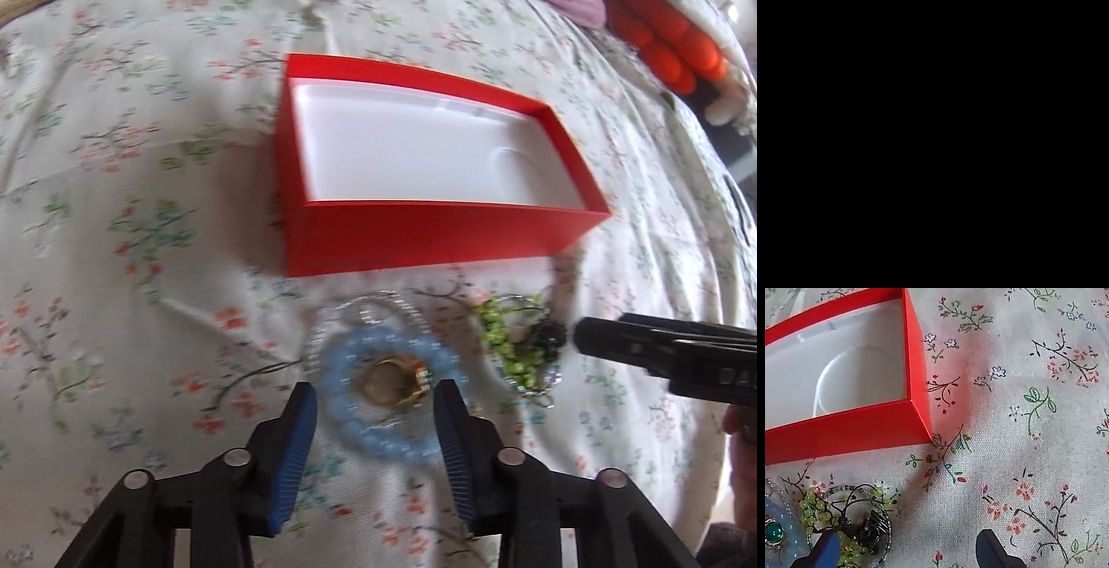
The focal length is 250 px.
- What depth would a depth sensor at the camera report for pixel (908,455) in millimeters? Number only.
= 156
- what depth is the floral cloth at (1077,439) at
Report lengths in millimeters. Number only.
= 138
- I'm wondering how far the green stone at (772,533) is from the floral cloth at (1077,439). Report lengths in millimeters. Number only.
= 230
